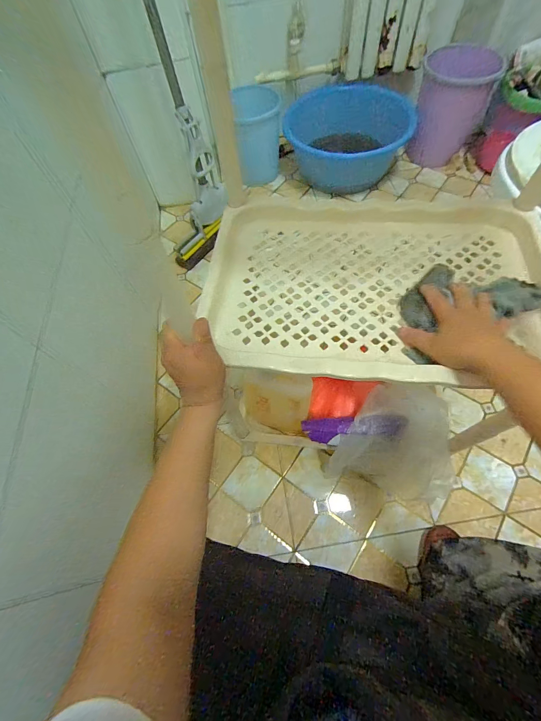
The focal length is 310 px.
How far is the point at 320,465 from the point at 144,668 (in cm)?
52.5

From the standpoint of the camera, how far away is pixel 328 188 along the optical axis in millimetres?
1258

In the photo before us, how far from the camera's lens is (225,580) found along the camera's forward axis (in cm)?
37.1

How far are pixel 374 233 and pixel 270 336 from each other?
240mm

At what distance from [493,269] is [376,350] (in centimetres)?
21.4

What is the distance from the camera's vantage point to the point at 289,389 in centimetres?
66.5

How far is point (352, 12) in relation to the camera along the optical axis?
102.0 cm

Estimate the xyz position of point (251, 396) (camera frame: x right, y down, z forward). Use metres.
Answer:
(-0.039, 0.074, 0.634)

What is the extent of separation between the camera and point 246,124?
1111 mm

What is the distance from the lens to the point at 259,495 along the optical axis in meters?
0.73

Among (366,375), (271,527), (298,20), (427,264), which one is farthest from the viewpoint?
(298,20)

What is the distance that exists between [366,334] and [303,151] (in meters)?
1.08

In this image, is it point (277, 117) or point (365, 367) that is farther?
point (277, 117)

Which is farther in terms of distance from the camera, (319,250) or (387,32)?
(387,32)

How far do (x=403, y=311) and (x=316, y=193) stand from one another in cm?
100.3

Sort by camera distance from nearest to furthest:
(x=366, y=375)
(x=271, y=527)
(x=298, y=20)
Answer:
(x=366, y=375)
(x=271, y=527)
(x=298, y=20)

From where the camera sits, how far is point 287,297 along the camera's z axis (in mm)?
435

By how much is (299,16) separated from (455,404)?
1.31 metres

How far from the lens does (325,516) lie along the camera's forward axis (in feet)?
2.29

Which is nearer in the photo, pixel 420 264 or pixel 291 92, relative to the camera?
pixel 420 264

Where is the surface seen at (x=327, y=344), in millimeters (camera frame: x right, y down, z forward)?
(72, -21, 394)

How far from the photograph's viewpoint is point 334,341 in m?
0.40

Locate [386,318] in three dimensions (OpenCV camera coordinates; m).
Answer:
(0.151, -0.055, 0.409)
